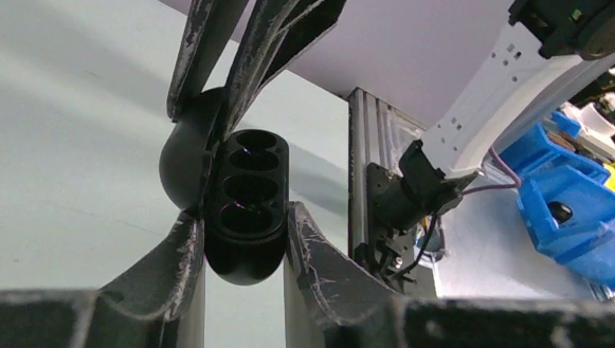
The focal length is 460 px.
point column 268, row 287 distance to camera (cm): 51
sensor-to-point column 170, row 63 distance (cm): 65
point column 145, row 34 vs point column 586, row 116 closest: point column 145, row 34
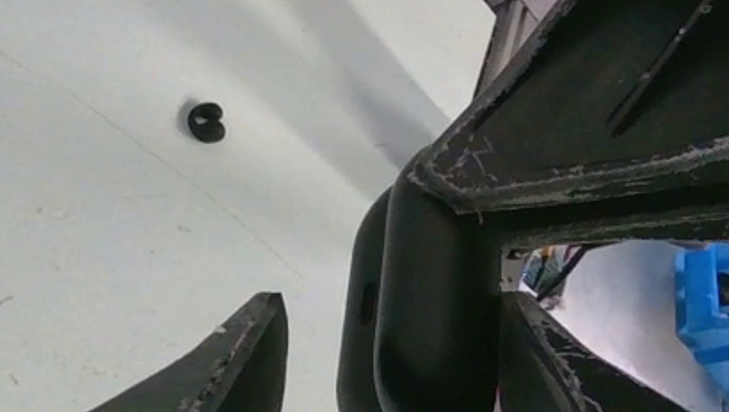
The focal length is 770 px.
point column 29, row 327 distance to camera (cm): 37
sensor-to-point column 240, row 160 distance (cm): 50
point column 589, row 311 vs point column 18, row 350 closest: point column 18, row 350
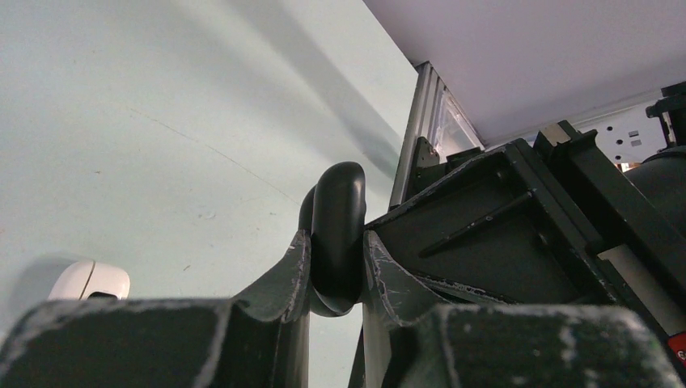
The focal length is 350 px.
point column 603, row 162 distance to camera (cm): 12
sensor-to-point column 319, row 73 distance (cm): 50
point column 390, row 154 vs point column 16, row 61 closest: point column 16, row 61
